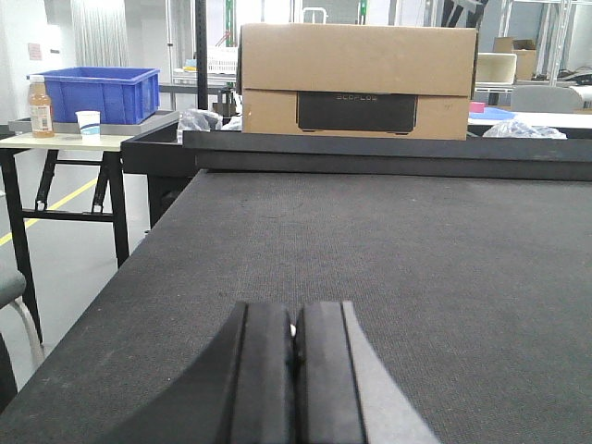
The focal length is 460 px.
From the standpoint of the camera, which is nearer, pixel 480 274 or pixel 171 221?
pixel 480 274

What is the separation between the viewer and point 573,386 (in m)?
0.351

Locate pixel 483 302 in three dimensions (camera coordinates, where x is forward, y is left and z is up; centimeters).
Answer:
(46.8, -20.0, -10.3)

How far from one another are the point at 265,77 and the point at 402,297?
0.598 m

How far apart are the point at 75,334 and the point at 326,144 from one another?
2.121ft

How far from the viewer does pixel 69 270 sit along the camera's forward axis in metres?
2.182

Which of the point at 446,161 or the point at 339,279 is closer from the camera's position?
the point at 339,279

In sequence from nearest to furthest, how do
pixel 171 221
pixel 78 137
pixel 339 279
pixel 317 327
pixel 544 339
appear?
pixel 317 327, pixel 544 339, pixel 339 279, pixel 171 221, pixel 78 137

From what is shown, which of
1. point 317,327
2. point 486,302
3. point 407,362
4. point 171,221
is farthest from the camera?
point 171,221

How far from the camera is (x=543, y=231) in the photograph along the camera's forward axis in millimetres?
667

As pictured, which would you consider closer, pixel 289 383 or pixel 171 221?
pixel 289 383

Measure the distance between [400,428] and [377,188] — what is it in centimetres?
81.2

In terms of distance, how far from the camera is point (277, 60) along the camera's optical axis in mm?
924

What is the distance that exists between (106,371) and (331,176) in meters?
0.653

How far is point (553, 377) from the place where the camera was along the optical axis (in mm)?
360

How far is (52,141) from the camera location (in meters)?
1.470

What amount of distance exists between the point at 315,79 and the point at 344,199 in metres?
0.282

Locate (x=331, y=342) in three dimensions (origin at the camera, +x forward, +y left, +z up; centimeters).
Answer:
(9.2, -0.9, -2.8)

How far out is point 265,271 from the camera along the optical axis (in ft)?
1.757

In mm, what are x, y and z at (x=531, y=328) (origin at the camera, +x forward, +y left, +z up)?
(425, -226, -117)

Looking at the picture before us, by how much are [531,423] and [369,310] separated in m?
0.169

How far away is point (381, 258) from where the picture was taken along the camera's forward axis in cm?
57.2

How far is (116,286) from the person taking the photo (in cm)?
50.0
